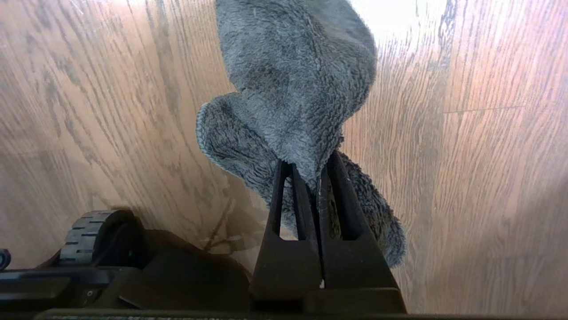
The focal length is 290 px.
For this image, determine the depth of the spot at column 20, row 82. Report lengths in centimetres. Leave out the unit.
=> 44.2
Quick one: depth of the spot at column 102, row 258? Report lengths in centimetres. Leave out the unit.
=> 44.4
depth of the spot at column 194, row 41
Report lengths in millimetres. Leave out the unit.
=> 402
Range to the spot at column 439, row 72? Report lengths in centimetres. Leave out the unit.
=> 41.9
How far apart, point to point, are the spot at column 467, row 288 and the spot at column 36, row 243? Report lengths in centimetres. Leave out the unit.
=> 92.7
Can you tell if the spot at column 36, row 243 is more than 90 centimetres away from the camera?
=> no
